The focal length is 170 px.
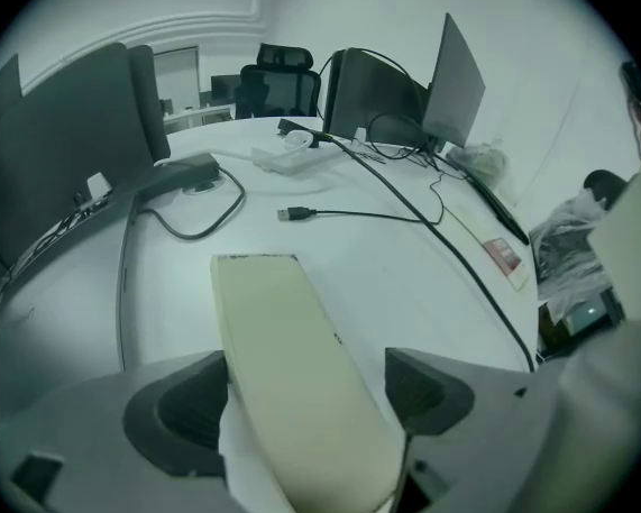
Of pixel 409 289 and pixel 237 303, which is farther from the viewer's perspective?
pixel 409 289

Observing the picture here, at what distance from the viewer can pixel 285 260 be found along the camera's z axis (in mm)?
116

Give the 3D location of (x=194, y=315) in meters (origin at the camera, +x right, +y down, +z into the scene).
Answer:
(-0.093, 0.043, 0.102)

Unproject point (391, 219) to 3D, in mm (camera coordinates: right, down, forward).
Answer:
(98, -52, 225)

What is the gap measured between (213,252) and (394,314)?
0.563 ft

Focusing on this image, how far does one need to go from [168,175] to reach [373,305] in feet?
1.034

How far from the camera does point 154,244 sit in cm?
13.4

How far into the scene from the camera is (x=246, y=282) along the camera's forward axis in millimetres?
95

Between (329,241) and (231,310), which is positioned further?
(329,241)

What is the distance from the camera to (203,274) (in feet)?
0.411

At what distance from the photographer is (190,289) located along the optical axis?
11.4cm

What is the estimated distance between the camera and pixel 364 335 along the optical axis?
0.117 meters

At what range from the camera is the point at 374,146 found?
0.457m

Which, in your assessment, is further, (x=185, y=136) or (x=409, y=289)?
(x=185, y=136)

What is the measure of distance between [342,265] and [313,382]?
0.104 meters

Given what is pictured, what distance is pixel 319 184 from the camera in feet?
0.846

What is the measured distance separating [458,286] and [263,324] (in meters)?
0.208
